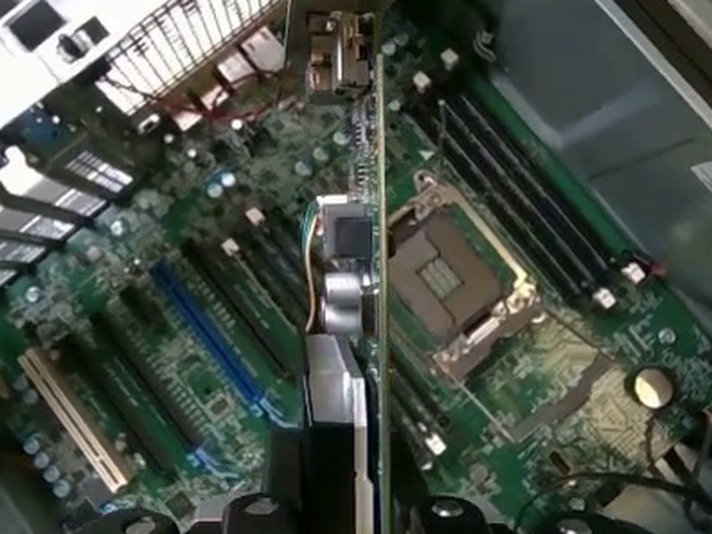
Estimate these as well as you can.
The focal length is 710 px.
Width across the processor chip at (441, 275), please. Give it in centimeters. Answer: Somewhere near 4.6 centimeters.
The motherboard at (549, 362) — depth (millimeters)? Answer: Estimated at 371 millimeters.
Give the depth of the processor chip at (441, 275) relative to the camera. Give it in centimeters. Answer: The processor chip at (441, 275) sits about 37.9 centimeters away.
